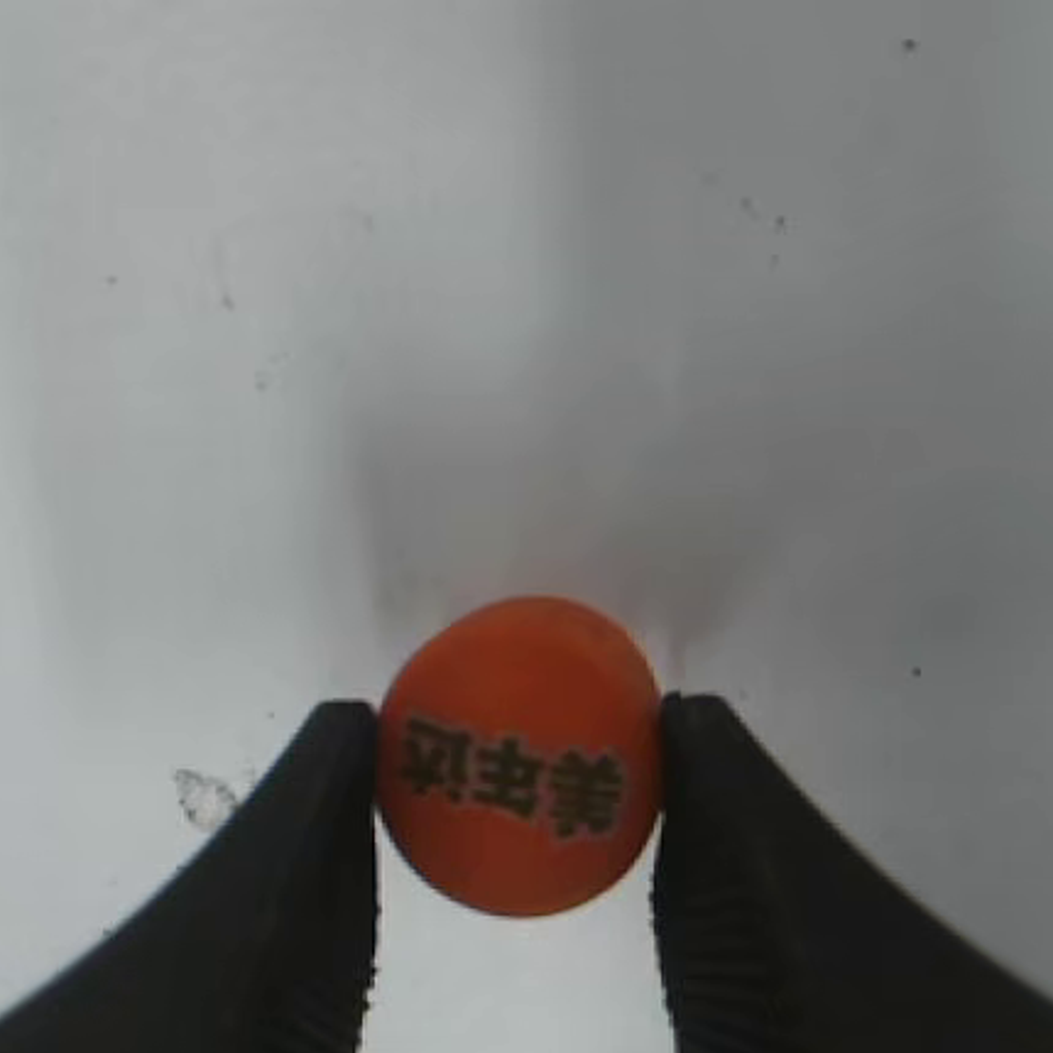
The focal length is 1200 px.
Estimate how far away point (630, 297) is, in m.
0.126
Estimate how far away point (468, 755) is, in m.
0.112
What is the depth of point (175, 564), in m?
0.138
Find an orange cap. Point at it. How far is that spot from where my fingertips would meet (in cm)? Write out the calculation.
Where the fingertips would meet: at (523, 795), depth ≈ 12.1 cm
Orange cap: at (522, 753), depth ≈ 11.1 cm
Ahead = object depth − fingertip depth = 11.1 − 12.1 = -1.0 cm
Right of the fingertips ≈ 0.0 cm
Down from the fingertips ≈ -0.6 cm
Straight-line distance = √(ahead² + right² + down²) = √((-1.0)² + 0.0² + (-0.6)²) = 1.2 cm
